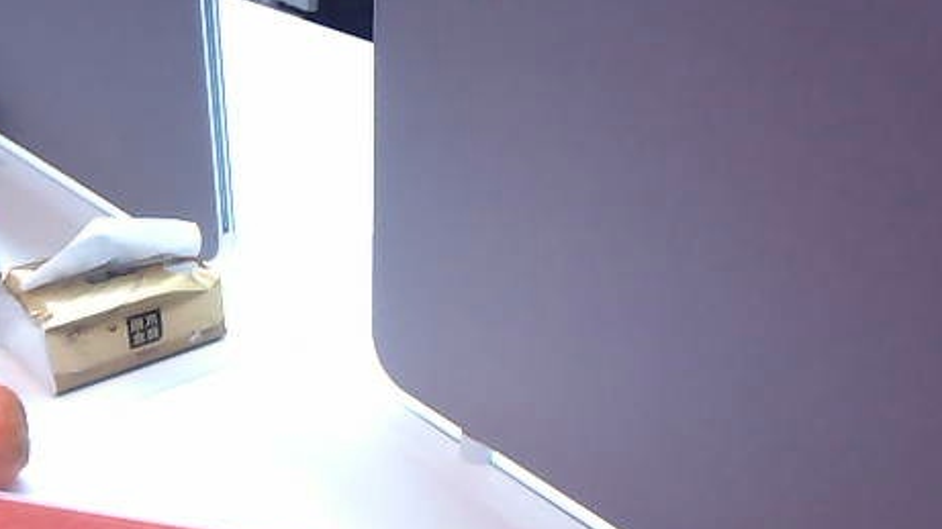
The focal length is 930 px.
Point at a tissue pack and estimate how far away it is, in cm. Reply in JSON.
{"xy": [86, 327], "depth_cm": 64.4}
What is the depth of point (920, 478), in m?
0.398
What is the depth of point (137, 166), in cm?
82.3
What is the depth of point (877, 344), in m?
0.390
